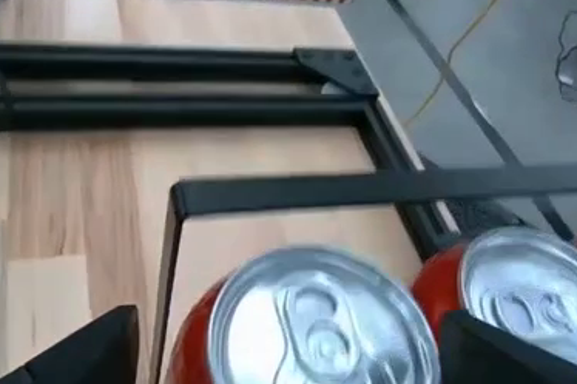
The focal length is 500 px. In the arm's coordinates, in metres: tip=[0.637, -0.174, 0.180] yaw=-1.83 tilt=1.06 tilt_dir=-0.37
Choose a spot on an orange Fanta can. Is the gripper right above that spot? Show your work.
Orange Fanta can: at (306, 369)
Spot straight below the gripper: (294, 330)
Gap right in the image ≈ 0.002 m
Gap up in the image ≈ -0.009 m
Image right, in the arm's axes = (cos(yaw), sin(yaw)) = (cos(-1.83), sin(-1.83)) = (-0.256, -0.967)
Image up, in the arm's axes = (-sin(yaw), cos(yaw)) = (0.967, -0.256)
Move = gap right × image right + gap up × image up = 0.002 × (-0.256, -0.967) + (-0.009) × (0.967, -0.256) = (-0.009, 0.000) m
Target = tip + move = (0.637, -0.174) + (-0.009, 0.000) = (0.628, -0.174) m
Length of the move = √((-0.009)² + 0.000²) = 0.009 m
Lined up (within 0.02 m)? 0.009 < 0.02, so yes
